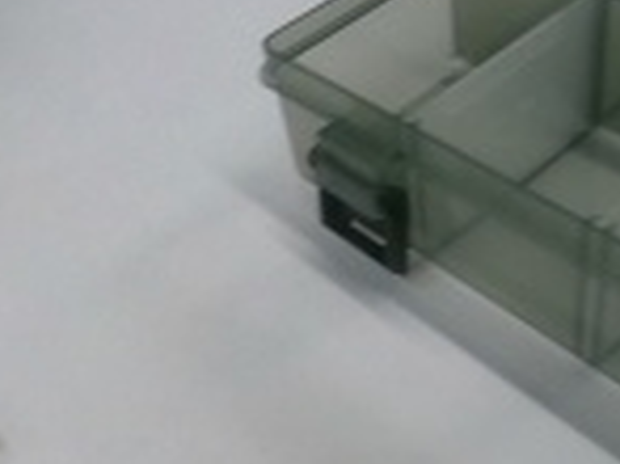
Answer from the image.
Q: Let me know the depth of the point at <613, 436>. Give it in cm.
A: 17.7
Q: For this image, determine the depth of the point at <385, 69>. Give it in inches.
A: 9.8
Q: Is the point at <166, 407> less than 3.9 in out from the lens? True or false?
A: false
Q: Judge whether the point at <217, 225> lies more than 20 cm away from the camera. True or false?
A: true
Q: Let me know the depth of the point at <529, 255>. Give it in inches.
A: 7.1
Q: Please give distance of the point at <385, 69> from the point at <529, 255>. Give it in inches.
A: 3.5
